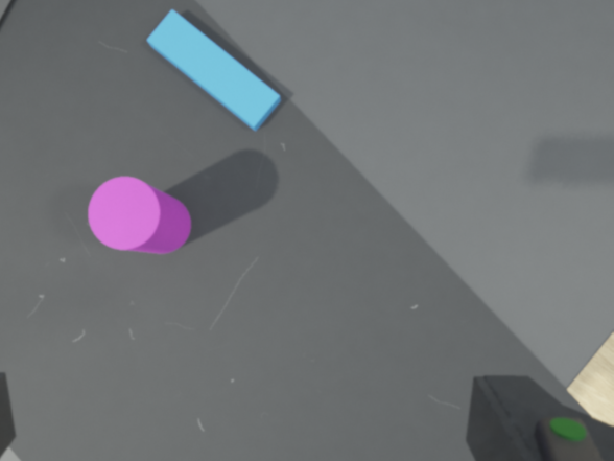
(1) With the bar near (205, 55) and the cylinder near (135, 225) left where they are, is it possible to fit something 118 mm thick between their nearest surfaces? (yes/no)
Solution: no
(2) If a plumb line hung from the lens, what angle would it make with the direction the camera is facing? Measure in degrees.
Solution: 4°
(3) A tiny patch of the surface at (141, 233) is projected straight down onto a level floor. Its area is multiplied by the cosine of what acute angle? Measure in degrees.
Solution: 0°
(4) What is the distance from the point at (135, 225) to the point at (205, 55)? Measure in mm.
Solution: 111 mm
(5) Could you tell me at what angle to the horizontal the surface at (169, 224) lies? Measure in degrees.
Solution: 90°
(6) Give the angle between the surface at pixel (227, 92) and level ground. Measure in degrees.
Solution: 0°
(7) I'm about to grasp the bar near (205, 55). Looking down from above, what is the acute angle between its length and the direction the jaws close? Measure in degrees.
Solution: 39°
